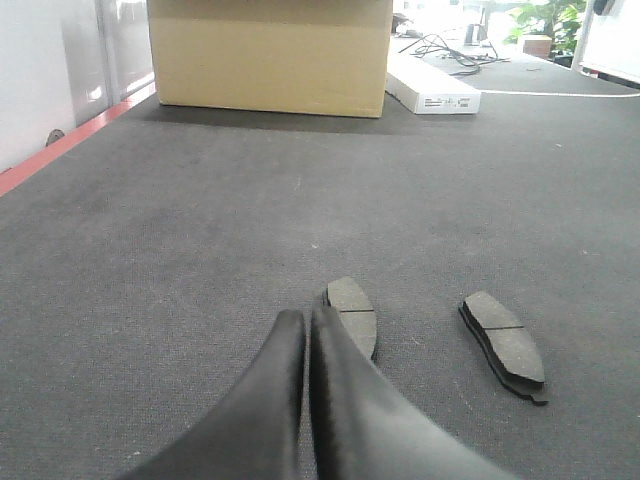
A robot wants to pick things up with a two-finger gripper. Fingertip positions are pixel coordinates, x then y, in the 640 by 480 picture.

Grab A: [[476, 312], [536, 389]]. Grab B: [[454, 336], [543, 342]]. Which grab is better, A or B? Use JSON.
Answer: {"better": "B", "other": "too_narrow"}

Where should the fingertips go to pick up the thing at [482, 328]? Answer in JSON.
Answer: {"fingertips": [[463, 343], [536, 341]]}

